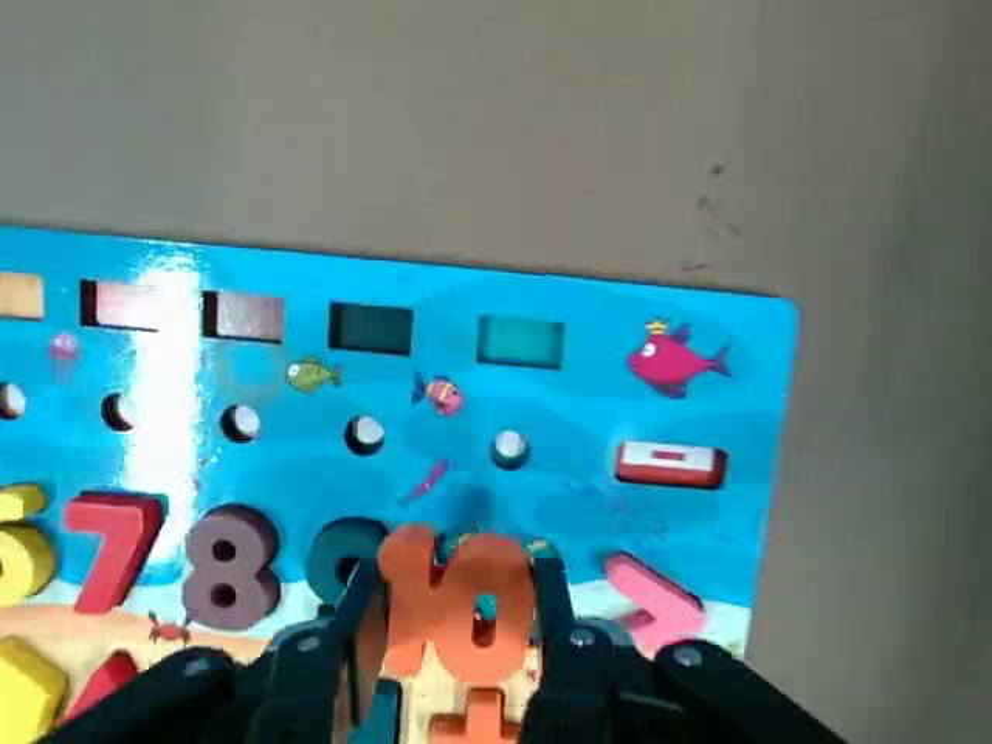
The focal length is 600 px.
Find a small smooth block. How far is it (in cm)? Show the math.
Position in the image: (653, 464)
Edge pixels: (615, 460), (725, 469)
Apparent size = sqrt((725 - 615)^2 + (469 - 460)^2) = 110 px
Real size: about 3.4 cm
Depth = focal length * real size / apparent size = 600 * 3.4 / 110 = 18.5 cm
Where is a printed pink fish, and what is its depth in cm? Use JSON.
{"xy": [662, 363], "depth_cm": 18.1}
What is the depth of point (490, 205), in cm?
17.8
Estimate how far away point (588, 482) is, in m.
0.187
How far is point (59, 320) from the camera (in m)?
0.183
